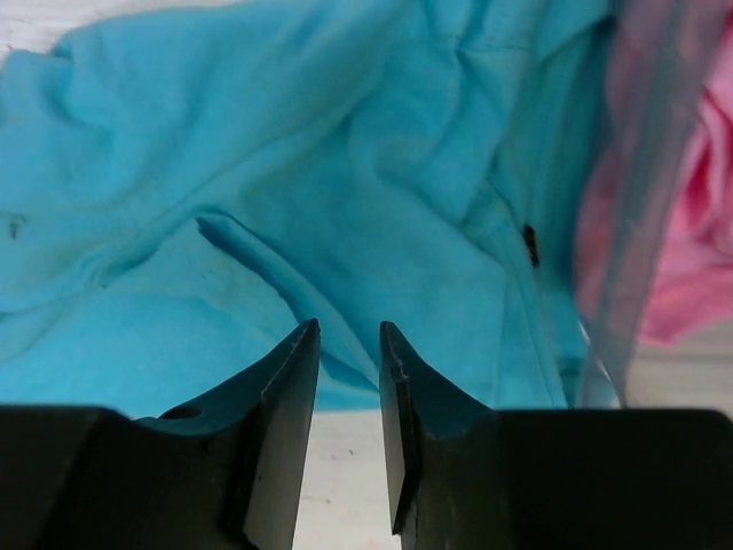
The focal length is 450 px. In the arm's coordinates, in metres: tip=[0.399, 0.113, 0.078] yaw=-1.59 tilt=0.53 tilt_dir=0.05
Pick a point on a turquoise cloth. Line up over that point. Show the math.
Turquoise cloth: pixel (230, 174)
Where the gripper would land: (356, 280)
Error right in the picture ≈ -0.047 m
Error up in the picture ≈ 0.046 m
Picture right, in the arm's axes = (cos(yaw), sin(yaw)) = (cos(-1.59), sin(-1.59)) = (-0.019, -1.000)
Picture up, in the arm's axes = (-sin(yaw), cos(yaw)) = (1.000, -0.019)
Move = error right · picture right + error up · picture up = -0.047 · (-0.019, -1.000) + 0.046 · (1.000, -0.019) = (0.047, 0.046) m
Target = tip + move = (0.399, 0.113) + (0.047, 0.046) = (0.446, 0.159) m
Distance to move = √(0.047² + 0.046²) = 0.066 m
Lined up already (within 0.02 m)? 0.066 ≥ 0.02, so no
